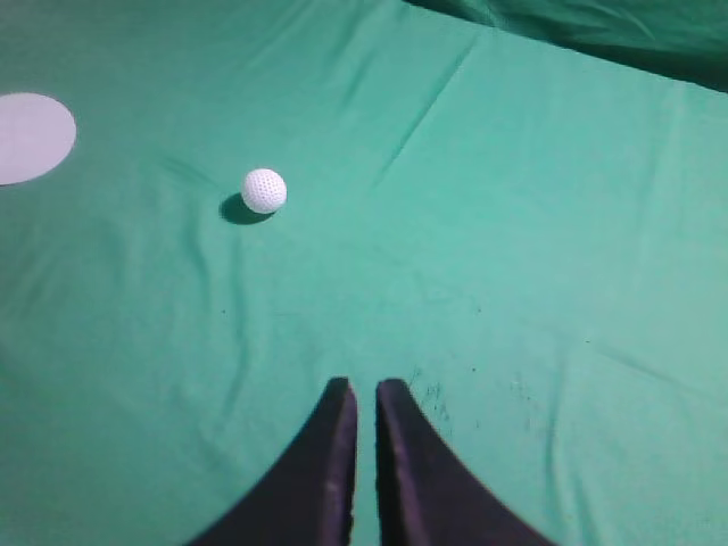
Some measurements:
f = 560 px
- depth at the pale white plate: 0.580 m
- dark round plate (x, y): not in frame
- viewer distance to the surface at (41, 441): 0.403 m
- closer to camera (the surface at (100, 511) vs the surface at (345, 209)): the surface at (100, 511)
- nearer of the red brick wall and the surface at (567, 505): not in the image
